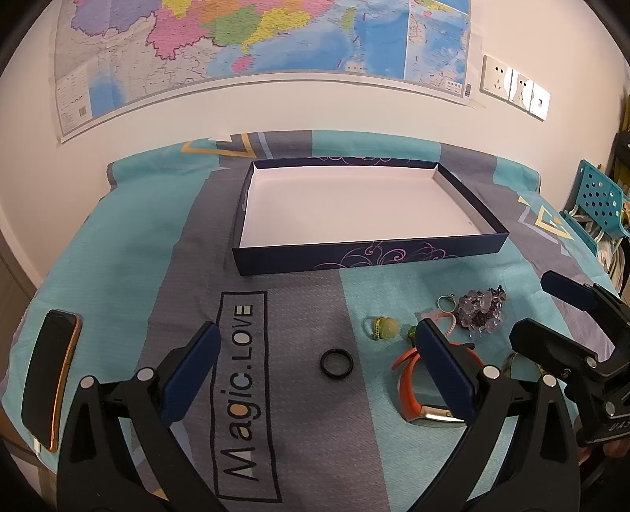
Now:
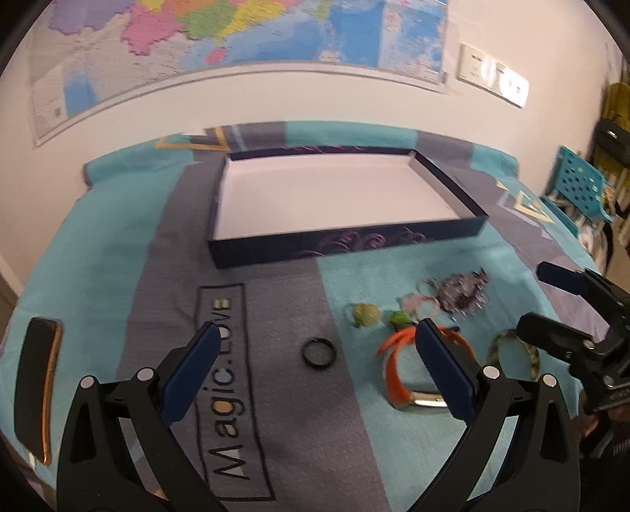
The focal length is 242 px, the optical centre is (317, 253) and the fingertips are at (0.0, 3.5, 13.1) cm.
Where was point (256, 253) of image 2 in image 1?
[280, 262]
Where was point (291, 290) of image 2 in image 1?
[313, 300]
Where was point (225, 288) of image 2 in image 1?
[248, 295]
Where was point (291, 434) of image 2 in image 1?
[303, 440]
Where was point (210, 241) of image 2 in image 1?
[235, 248]
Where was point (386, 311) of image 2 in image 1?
[404, 325]
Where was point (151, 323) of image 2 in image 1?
[170, 325]
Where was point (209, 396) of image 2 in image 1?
[226, 398]
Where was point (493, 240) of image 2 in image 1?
[512, 256]
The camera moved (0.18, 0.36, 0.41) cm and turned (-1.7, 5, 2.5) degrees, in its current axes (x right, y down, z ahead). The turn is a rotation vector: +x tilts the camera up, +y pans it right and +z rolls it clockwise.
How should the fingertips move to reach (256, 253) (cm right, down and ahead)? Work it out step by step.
In image 1: (280, 262)
Lens distortion: small
With the camera's turn undone = (280, 262) rotated by (1.7, -5, -2.5) degrees = (258, 257)
Shift in y = 257 - 253 = 4 px, too small to triangulate
Estimated depth ~ 19.5 cm
Right of the camera = (x - centre x) * depth / focal length = (256 - 317) * 19.5 / 242 = -4.9 cm
Down from the camera = (y - centre y) * depth / focal length = (253 - 253) * 19.5 / 242 = 0.0 cm
Offset = (right, down, depth) - fingertips = (-4.9, 0.0, 19.5) - (0.0, 3.5, 13.1) = (-4.9, -3.5, 6.4) cm
Between the fingers? no
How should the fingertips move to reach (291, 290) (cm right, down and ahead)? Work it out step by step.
In image 1: (313, 300)
Lens distortion: small
With the camera's turn undone = (313, 300) rotated by (1.7, -5, -2.5) degrees = (294, 293)
Shift in x = 294 - 291 = 3 px, too small to triangulate
Estimated depth ~ 18.7 cm
Right of the camera = (x - centre x) * depth / focal length = (291 - 317) * 18.7 / 242 = -2.0 cm
Down from the camera = (y - centre y) * depth / focal length = (290 - 253) * 18.7 / 242 = 2.9 cm
Offset = (right, down, depth) - fingertips = (-2.0, 2.9, 18.7) - (0.0, 3.5, 13.1) = (-2.0, -0.6, 5.6) cm
Between the fingers? no
